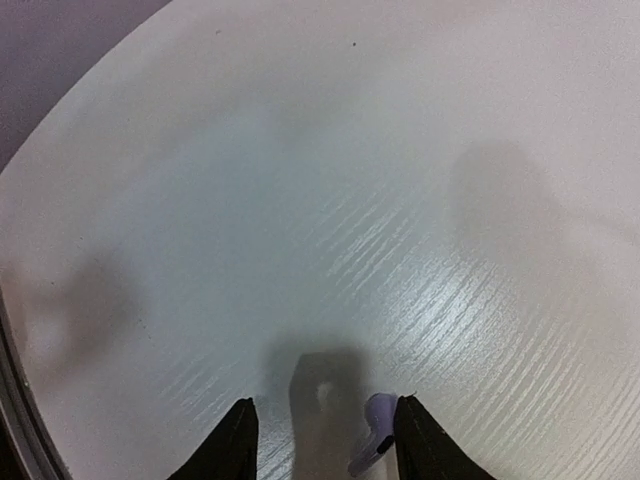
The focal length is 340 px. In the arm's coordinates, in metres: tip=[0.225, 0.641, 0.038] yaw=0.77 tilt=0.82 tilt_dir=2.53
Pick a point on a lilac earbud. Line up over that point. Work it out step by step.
Lilac earbud: pixel (381, 405)
Spot straight below the gripper: (336, 406)
Offset right in the picture ≈ 0.016 m
Offset up in the picture ≈ 0.000 m
Picture right, in the arm's axes = (cos(yaw), sin(yaw)) = (cos(0.77), sin(0.77)) = (0.718, 0.696)
Picture up, in the arm's axes = (-sin(yaw), cos(yaw)) = (-0.696, 0.718)
Move = offset right · picture right + offset up · picture up = 0.016 · (0.718, 0.696) + 0.000 · (-0.696, 0.718) = (0.011, 0.011) m
New position = tip + move = (0.225, 0.641) + (0.011, 0.011) = (0.236, 0.652) m
Length of the move = √(0.011² + 0.011²) = 0.016 m
Already lined up (within 0.02 m)? 0.016 < 0.02, so yes
